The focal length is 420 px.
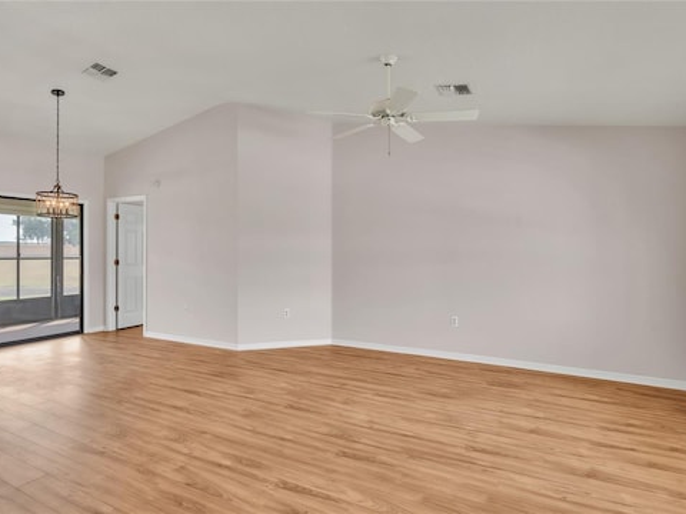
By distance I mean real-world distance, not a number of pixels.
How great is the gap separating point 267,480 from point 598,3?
3.40 meters

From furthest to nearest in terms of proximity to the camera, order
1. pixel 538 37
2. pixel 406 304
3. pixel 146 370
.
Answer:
pixel 406 304 → pixel 146 370 → pixel 538 37

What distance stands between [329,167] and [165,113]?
233 centimetres

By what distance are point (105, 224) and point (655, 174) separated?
7391mm

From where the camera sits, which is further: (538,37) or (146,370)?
(146,370)

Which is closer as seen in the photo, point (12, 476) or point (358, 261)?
point (12, 476)

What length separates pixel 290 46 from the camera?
3621 mm

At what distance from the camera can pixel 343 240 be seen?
5.92 meters

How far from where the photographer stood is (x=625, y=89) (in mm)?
3683

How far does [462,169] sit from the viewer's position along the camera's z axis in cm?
529

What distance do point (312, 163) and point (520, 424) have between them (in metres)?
4.02

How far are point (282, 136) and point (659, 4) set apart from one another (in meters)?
4.07

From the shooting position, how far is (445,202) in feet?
17.6

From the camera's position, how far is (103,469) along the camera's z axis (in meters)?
2.43

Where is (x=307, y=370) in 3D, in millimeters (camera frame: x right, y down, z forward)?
(-406, 1267, 4678)

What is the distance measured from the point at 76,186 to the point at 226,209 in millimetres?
2741

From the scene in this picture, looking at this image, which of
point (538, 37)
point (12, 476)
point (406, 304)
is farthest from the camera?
point (406, 304)

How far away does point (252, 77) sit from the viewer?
4.45 metres

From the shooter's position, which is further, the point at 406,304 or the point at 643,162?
the point at 406,304

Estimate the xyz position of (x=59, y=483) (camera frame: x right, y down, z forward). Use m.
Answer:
(-1.61, 1.29, 2.27)

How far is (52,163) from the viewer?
19.4ft

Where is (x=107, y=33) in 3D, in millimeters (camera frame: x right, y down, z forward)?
(-1959, -1857, 3350)

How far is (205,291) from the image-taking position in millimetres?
5698
